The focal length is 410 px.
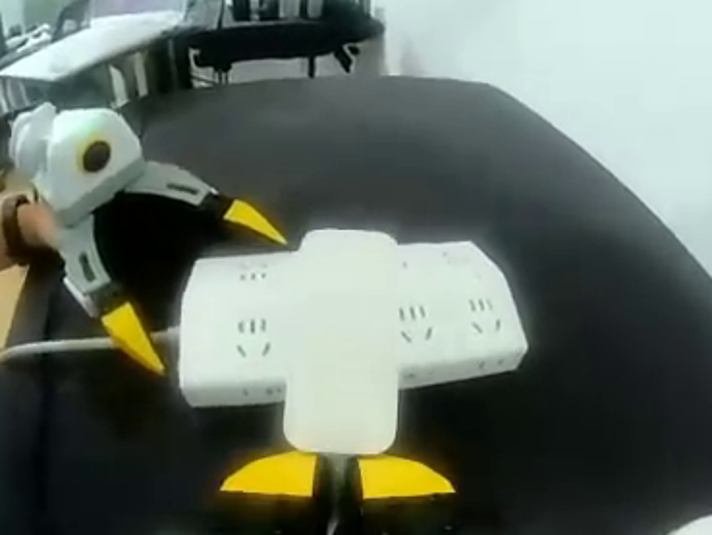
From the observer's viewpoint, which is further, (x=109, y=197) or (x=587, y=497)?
(x=109, y=197)

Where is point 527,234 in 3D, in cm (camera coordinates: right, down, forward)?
(16.0, -3.0, 35.5)

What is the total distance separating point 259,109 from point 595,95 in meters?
0.491

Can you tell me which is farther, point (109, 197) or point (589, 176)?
point (589, 176)

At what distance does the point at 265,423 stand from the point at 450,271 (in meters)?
0.147

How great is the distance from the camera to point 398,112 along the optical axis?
54.3 cm

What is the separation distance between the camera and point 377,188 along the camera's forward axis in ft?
1.270

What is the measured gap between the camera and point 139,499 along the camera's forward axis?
16.4 cm

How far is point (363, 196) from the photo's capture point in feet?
1.236

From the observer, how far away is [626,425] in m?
0.213

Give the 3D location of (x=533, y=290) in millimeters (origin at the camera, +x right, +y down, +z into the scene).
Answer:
(140, 18, 301)

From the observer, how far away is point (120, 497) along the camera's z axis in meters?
0.162

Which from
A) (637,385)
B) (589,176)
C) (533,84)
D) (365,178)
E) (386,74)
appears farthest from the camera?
(386,74)

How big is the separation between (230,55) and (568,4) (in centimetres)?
103.4

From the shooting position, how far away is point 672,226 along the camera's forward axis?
1.330 feet

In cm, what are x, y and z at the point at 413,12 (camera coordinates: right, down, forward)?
(17.1, -71.7, 98.3)

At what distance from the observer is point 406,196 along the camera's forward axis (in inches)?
15.03

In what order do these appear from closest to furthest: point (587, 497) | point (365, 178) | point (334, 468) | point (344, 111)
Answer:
point (334, 468)
point (587, 497)
point (365, 178)
point (344, 111)

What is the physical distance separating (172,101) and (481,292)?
549 millimetres

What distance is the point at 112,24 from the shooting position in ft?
1.908

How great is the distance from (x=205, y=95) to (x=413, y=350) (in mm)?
543

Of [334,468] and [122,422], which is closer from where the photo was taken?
[334,468]

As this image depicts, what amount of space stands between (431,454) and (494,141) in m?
0.428
